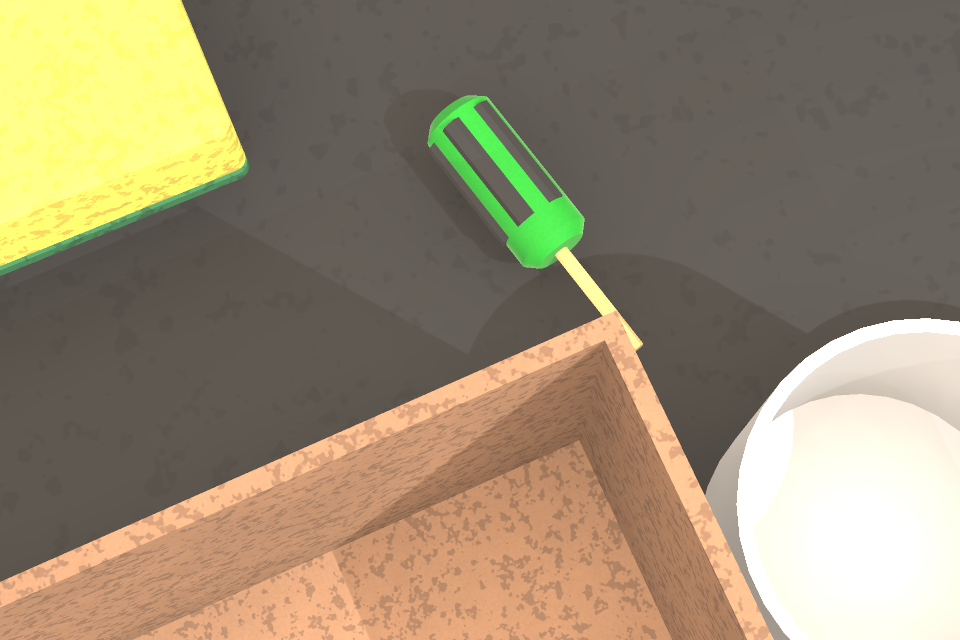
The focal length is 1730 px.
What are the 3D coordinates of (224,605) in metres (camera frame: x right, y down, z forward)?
(-0.064, 0.071, 0.431)

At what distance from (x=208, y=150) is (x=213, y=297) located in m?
0.04

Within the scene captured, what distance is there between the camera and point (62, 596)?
33.2 cm

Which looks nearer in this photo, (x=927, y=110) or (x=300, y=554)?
(x=300, y=554)

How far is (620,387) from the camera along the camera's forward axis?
0.33m

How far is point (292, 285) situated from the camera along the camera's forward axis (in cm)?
45.2

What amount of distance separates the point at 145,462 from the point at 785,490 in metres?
0.16

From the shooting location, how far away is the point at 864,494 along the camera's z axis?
43.4 centimetres

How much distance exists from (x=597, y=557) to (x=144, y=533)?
147mm

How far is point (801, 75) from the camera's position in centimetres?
46.4

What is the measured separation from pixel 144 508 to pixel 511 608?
0.317 ft

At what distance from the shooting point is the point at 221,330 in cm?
45.0

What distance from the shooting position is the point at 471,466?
1.318 ft

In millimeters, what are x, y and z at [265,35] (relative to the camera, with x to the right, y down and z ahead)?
(-58, -77, 469)

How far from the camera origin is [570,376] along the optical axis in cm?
34.6

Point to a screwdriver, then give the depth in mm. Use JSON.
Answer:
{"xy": [512, 190], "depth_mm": 435}

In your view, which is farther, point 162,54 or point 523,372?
point 162,54

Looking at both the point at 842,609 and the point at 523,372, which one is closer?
the point at 523,372
